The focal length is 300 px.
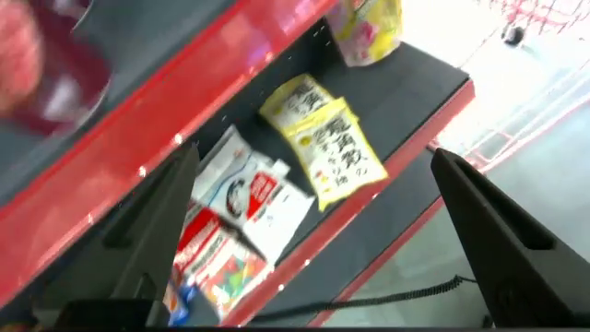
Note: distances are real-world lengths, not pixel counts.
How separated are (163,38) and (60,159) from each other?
0.093 m

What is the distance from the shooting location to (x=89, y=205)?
189mm

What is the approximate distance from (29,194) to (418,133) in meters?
0.560

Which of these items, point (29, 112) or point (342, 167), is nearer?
point (29, 112)

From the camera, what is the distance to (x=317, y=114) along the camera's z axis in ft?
2.014

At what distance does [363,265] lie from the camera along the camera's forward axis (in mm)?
877

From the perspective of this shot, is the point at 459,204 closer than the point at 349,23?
Yes

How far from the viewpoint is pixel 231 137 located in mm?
599

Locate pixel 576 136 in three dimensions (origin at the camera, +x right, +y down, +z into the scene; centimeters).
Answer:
(88.5, -11.2, 95.2)

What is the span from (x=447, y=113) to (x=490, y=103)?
22.50 inches

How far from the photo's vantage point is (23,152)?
0.594ft

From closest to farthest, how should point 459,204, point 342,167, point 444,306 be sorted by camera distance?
point 459,204 → point 342,167 → point 444,306

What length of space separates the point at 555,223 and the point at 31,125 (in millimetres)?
1171

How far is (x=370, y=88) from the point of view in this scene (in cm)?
62.8

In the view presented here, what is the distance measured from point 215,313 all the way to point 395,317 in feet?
1.975

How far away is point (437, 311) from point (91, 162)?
38.78 inches

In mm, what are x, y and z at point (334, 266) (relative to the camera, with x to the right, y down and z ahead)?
(115, 279, 898)

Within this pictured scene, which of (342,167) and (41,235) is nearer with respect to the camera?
(41,235)

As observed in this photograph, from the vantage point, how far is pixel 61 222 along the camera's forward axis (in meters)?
0.186

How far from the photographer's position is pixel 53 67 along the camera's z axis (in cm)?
15.4

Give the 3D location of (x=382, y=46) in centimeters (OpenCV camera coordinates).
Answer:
(17.9, -25.6, 62.3)

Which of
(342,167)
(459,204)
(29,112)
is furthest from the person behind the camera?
(342,167)

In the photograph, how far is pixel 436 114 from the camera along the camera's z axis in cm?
57.6
